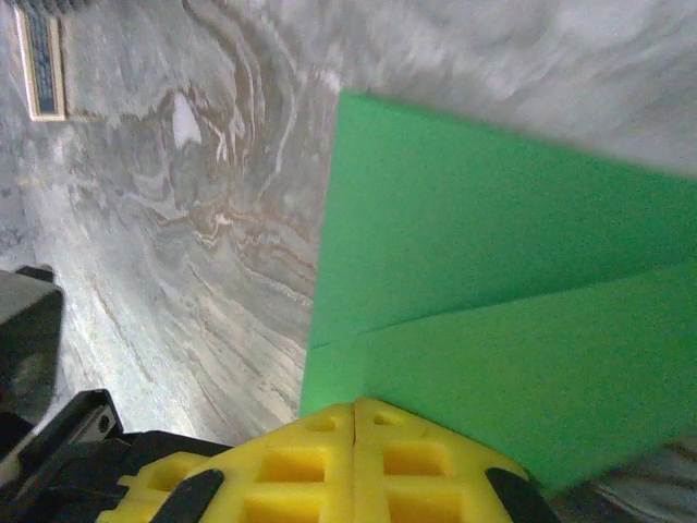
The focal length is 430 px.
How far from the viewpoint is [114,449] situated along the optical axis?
5.07 inches

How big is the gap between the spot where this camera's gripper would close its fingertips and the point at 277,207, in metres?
0.057

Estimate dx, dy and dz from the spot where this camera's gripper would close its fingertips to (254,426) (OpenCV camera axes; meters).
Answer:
(-0.036, 0.024, 0.060)

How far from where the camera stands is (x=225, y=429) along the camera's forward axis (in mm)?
174

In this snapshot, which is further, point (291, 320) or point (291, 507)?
point (291, 320)

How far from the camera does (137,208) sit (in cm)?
19.9

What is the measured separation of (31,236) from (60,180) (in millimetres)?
288

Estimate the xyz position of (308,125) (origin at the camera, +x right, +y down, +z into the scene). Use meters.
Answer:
(-0.009, -0.031, 0.096)

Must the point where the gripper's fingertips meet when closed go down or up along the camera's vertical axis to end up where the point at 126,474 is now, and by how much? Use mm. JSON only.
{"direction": "down", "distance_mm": 26}

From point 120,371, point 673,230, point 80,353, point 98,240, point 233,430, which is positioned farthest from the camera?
point 80,353

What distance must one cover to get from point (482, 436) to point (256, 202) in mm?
83

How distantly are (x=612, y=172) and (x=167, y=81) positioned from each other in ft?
0.474

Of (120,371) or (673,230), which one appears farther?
(120,371)

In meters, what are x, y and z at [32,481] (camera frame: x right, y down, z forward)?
(-0.096, 0.066, 0.127)

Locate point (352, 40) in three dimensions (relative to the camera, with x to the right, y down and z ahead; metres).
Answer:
(0.000, -0.043, 0.082)

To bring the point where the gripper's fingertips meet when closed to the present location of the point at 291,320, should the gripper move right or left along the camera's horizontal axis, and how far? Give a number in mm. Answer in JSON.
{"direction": "left", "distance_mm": 18}

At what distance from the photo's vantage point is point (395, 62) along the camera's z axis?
0.248ft

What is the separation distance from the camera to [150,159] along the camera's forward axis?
0.568 feet

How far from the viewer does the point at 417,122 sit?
73mm

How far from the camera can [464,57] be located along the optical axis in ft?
0.216

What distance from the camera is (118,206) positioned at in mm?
223

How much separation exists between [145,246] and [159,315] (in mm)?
34

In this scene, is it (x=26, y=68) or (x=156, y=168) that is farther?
(x=26, y=68)

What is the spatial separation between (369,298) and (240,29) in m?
0.077

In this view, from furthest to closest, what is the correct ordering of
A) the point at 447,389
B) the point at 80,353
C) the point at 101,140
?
the point at 80,353 → the point at 101,140 → the point at 447,389

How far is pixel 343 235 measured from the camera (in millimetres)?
92

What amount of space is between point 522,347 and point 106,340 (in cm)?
33.6
